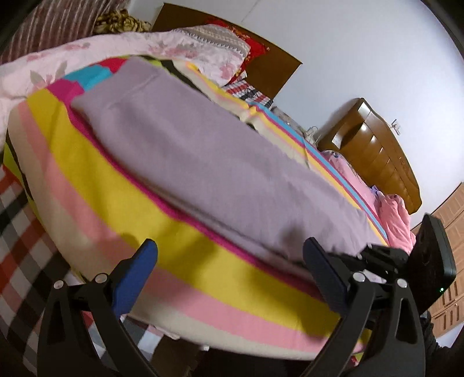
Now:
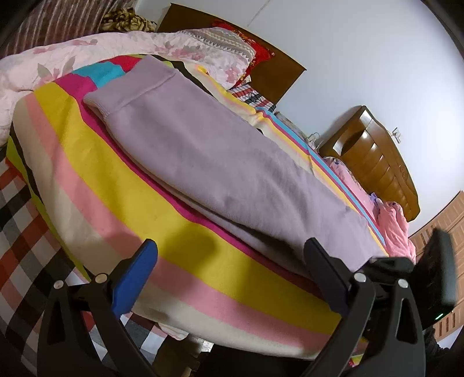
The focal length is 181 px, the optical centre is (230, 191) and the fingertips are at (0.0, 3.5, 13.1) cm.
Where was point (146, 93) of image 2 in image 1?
[131, 94]
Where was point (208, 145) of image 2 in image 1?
[194, 144]
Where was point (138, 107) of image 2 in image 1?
[123, 109]
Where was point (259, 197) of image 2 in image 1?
[249, 196]
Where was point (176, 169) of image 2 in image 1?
[161, 169]
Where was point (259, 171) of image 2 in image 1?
[249, 168]
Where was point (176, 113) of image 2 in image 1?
[161, 112]
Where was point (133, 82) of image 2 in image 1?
[118, 84]
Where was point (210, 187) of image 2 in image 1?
[196, 186]
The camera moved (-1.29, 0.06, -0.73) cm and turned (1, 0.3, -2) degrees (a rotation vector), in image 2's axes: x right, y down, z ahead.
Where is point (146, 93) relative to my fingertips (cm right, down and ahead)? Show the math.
Match in image 1: (131, 94)
Lens distortion: too large to triangulate
Depth ~ 18.6 cm
Right of the camera ~ -10.6 cm
Down from the camera ~ -12.4 cm
From the fingertips = (right, down, depth) - fingertips = (-10.6, -12.4, 18.6) - (0.0, 3.5, 13.1) = (-10.6, -15.9, 5.5) cm
Is that point where the fingertips would close? no
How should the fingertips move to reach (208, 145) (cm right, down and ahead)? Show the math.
Match in image 1: (194, 144)
Lens distortion: small
With the camera's turn undone = (194, 144) rotated by (-1, -0.3, 2) degrees = (195, 146)
Parallax in x = 195 - 208 = -13 px
Pixels from centre = 195 - 230 = -35 px
Depth = (focal length * move right - pixels from centre * move ahead) / parallax = (181 * (-1.29) - (-35) * (-0.73)) / (-13) = (-233.49 - 25.55) / (-13) = -259.04 / (-13) = 19.9 cm
Right of the camera ~ -2.5 cm
Down from the camera ~ -5.2 cm
From the fingertips = (right, down, depth) - fingertips = (-2.5, -5.2, 19.9) - (0.0, 3.5, 13.1) = (-2.5, -8.7, 6.8) cm
Is that point where the fingertips would close? no
